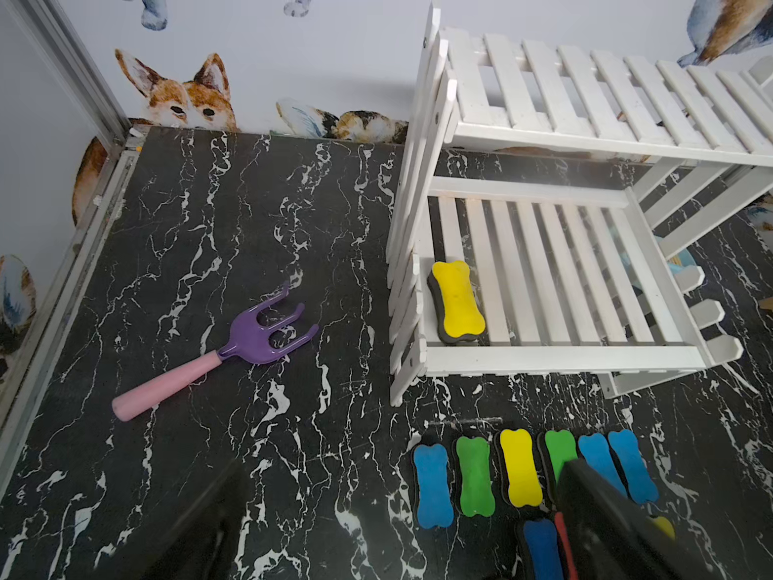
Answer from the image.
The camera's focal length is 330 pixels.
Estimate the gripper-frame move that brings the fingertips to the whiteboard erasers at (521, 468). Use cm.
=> right 12.8 cm, down 23.8 cm, forward 17.8 cm
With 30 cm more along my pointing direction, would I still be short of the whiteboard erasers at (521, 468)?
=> no
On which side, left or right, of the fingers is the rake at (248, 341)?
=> left
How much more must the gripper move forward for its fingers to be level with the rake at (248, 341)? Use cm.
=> ~25.8 cm
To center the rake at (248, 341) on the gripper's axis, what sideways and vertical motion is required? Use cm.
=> left 18.2 cm, down 13.7 cm
